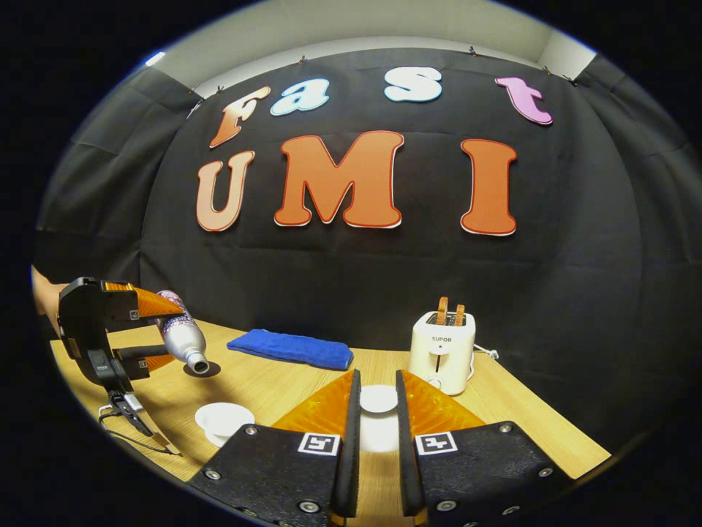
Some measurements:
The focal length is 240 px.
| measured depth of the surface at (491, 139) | 475 mm |
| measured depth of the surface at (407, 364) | 544 mm |
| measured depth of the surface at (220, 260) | 780 mm |
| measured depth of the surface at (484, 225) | 509 mm |
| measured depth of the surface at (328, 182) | 643 mm |
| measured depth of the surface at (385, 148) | 582 mm |
